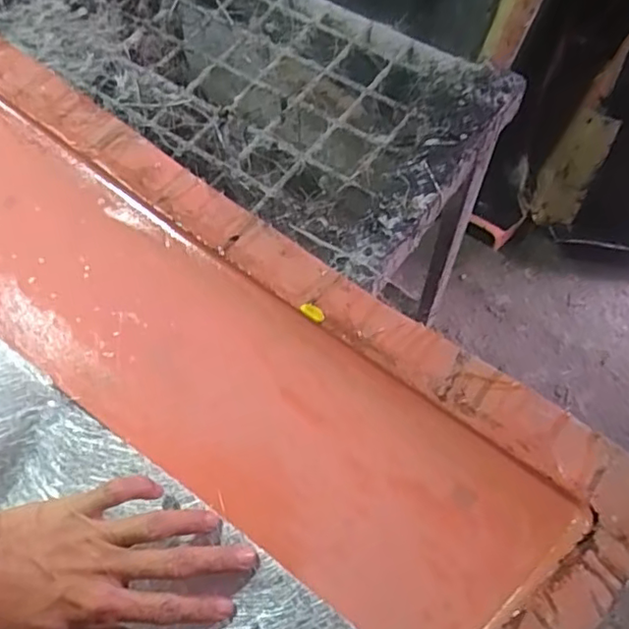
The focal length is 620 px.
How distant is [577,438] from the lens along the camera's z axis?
41.4cm

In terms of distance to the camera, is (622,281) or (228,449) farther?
(622,281)

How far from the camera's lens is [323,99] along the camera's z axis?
25.29 inches

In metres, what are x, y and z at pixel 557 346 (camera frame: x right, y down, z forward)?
(0.538, 0.071, 1.365)

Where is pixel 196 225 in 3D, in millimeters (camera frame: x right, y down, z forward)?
(-91, -69, 474)

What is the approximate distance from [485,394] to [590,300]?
1.095 metres

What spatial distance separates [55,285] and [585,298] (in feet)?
4.047

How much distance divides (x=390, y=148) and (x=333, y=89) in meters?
0.103

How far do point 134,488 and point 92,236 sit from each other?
0.672 feet

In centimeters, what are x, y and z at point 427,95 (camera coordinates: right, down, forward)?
(11.6, -22.6, 63.6)

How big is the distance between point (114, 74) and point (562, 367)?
108.7 centimetres

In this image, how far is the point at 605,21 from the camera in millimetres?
1248

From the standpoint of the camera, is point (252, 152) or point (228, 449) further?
point (252, 152)

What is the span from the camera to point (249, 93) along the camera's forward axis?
65.5 cm

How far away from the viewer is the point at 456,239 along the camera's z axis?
887 mm

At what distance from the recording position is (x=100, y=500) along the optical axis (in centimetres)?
37.1

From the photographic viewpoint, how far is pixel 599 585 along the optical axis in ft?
1.265

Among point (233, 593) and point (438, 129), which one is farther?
point (438, 129)

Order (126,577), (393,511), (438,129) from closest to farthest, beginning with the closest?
1. (126,577)
2. (393,511)
3. (438,129)

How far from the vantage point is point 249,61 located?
68.4 centimetres

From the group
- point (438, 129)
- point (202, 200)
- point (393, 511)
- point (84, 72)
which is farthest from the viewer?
point (84, 72)

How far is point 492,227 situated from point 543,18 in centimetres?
42.4

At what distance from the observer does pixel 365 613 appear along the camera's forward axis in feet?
1.292
